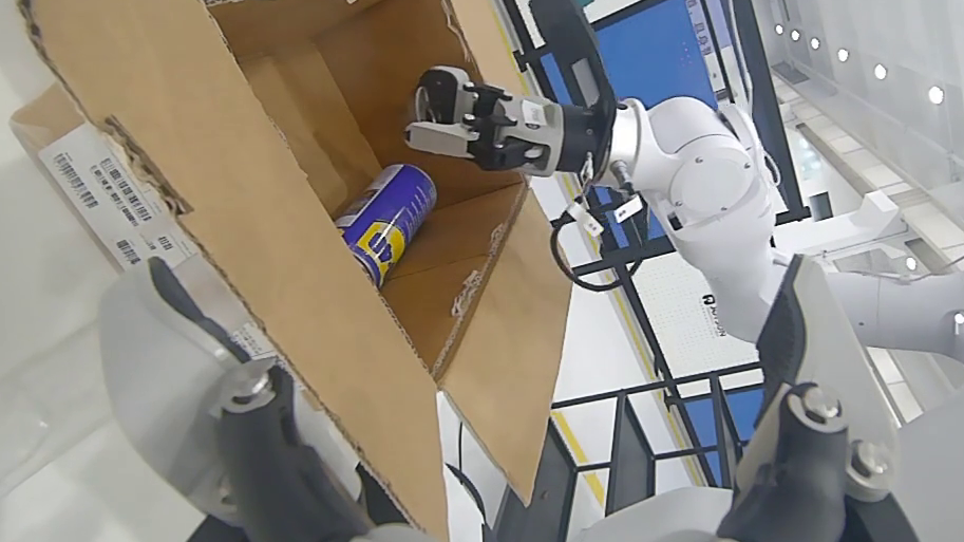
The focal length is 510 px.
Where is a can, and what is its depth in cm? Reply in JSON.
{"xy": [379, 225], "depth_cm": 43.4}
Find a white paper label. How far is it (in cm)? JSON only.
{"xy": [126, 213], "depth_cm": 27.1}
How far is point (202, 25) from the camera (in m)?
0.199
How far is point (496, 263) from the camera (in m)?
0.417
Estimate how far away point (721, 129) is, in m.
0.421
